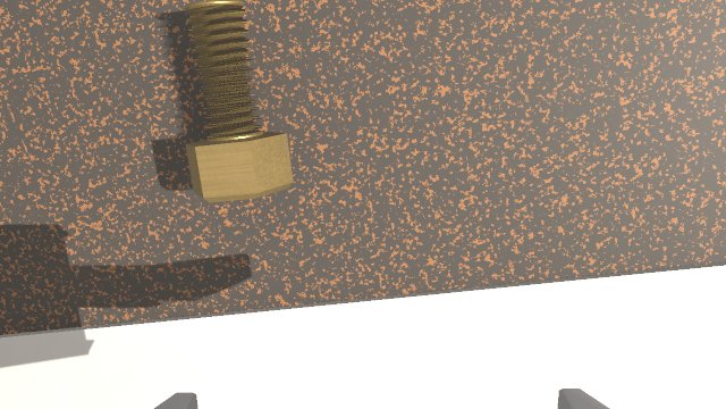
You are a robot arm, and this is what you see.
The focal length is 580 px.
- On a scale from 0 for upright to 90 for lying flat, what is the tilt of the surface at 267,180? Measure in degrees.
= 30
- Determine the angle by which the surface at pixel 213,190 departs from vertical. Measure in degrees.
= 90
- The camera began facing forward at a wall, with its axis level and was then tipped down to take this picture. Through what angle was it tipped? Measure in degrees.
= 77
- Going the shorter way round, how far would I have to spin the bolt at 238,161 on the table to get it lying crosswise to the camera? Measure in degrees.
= 84
